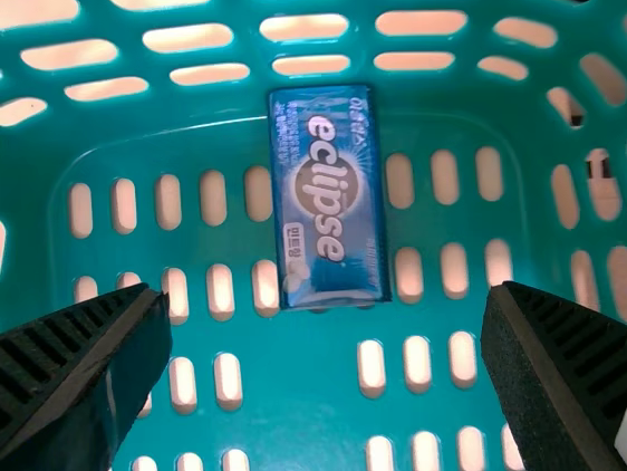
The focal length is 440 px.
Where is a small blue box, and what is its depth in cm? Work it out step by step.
Location: (328, 205)
Edge pixels: (319, 87), (335, 305)
Size in pixels = sqrt((335 - 319)^2 + (305 - 87)^2) = 219 px
Real size: about 7.6 cm
Distance from the camera = focal length * real size / size in pixels = 440 * 7.6 / 219 = 15.3 cm
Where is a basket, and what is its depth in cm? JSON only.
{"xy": [547, 133], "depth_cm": 15.4}
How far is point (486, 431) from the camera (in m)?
0.171
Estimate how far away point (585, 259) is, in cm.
14.7
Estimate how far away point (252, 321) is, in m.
0.172
